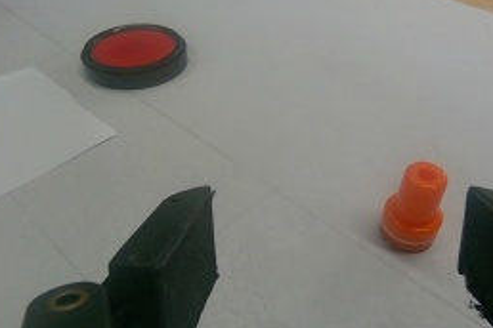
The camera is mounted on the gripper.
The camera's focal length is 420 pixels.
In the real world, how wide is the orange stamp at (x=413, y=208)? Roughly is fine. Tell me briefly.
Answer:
Looks like 24 mm.
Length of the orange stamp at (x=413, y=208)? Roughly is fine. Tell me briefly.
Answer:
Roughly 40 mm at its longest.
